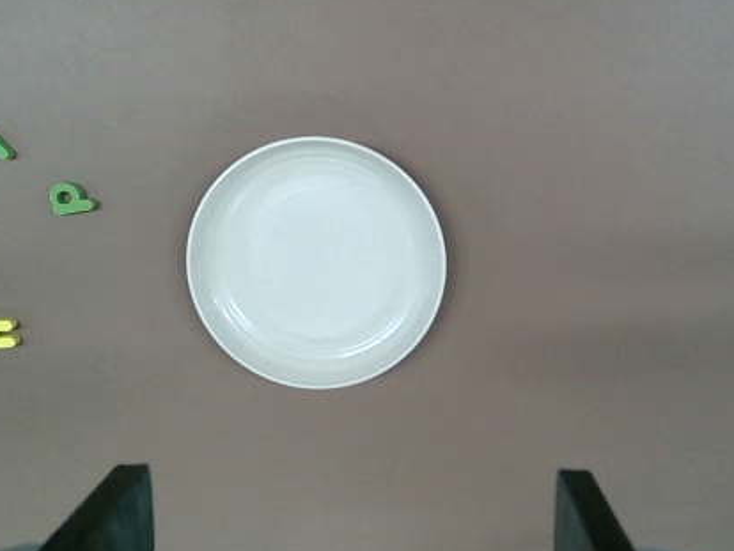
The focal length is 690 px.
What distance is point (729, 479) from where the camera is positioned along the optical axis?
0.577 meters

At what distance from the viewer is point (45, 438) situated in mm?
604

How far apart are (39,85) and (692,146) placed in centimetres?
50.5

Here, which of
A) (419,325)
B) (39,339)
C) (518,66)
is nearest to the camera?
(518,66)

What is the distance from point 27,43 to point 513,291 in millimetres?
421

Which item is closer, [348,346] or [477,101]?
[477,101]

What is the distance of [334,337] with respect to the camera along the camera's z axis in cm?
56.2

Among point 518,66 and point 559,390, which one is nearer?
point 518,66

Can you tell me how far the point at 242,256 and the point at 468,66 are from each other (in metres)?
0.230

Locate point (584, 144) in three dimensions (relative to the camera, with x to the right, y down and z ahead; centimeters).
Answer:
(16.8, -10.1, 51.7)

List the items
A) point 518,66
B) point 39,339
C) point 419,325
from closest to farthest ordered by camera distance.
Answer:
point 518,66
point 419,325
point 39,339

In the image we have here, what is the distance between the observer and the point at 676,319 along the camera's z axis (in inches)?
21.51

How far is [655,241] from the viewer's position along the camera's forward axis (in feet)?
1.745

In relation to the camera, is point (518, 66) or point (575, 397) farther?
point (575, 397)

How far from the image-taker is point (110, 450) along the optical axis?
1.980 feet

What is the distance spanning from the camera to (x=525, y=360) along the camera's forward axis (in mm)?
562

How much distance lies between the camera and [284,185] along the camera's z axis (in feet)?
1.749

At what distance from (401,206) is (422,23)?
13.8 cm

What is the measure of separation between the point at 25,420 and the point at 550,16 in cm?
54.0

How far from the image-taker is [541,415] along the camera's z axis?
22.53 inches

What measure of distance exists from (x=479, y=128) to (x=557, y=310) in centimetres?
16.0

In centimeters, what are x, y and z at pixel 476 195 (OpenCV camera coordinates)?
(8.6, -6.3, 53.2)

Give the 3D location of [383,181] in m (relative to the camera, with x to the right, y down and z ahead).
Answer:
(0.014, -0.073, 0.525)
